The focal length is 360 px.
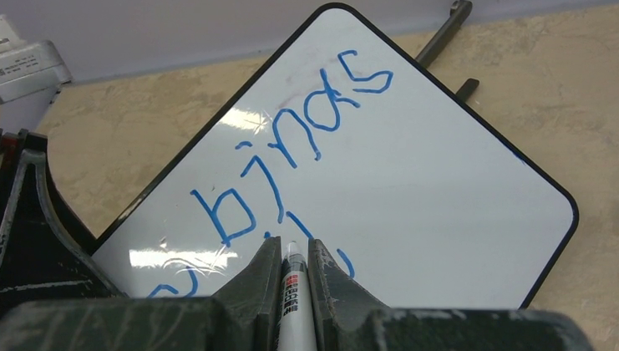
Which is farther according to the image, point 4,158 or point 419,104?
point 419,104

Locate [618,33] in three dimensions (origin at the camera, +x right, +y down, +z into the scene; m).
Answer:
(0.372, -0.170, 0.445)

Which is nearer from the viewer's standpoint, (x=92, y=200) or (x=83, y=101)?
(x=92, y=200)

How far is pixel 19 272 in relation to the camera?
0.203 meters

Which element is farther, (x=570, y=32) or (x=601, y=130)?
(x=570, y=32)

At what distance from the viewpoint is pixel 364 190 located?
0.975 feet

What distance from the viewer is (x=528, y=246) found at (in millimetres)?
311

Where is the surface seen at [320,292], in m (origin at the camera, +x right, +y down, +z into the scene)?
(0.003, 0.030, 0.091)

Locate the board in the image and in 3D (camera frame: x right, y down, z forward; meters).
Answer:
[442, 197], at (0.111, 0.019, 0.306)

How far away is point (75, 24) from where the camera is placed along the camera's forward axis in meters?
0.674

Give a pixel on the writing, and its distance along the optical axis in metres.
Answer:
[285, 152], 0.293 metres

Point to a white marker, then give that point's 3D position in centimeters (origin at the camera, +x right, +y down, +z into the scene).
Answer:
(291, 315), at (-0.4, 3.5, 9.0)

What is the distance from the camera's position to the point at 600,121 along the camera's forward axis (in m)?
0.395

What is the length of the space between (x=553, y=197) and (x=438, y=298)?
0.463 feet

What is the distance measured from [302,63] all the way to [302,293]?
0.800 ft

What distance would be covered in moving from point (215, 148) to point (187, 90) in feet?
1.329

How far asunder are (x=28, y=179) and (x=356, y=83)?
0.800 ft

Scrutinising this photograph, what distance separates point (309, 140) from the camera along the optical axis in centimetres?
29.8

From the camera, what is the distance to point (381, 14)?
22.40 inches

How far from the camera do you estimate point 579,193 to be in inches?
14.27
